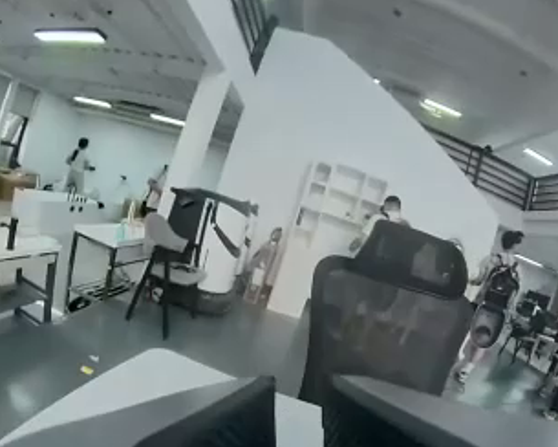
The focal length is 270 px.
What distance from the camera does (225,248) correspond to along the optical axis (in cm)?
247.5

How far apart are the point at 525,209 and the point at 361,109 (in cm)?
426.8

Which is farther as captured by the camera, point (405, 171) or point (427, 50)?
point (427, 50)

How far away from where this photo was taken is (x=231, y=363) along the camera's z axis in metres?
1.829

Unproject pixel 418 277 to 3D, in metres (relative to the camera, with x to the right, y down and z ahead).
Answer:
(0.403, 0.156, 0.735)

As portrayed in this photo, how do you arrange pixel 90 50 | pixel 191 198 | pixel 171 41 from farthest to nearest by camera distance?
pixel 90 50
pixel 171 41
pixel 191 198

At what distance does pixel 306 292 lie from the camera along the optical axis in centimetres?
315.8

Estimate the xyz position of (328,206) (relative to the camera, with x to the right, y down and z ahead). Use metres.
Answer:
(0.628, -0.227, 3.484)

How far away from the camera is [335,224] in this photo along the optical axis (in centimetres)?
346.8

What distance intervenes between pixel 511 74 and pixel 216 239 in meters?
6.800

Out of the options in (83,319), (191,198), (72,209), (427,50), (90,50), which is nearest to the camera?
(83,319)

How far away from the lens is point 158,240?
1962 millimetres

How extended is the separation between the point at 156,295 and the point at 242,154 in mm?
2177

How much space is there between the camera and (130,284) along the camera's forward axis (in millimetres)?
2663

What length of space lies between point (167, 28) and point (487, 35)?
5725 mm

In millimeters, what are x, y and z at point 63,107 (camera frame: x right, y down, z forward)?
(-4812, -2603, 5131)

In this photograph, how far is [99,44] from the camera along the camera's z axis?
3279 millimetres

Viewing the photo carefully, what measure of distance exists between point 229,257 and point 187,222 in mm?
488

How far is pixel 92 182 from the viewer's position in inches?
215.64

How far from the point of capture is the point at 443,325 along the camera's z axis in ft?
2.367

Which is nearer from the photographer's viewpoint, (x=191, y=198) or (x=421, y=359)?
(x=421, y=359)

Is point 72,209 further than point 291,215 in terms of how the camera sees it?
Yes

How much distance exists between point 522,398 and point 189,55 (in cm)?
595.9
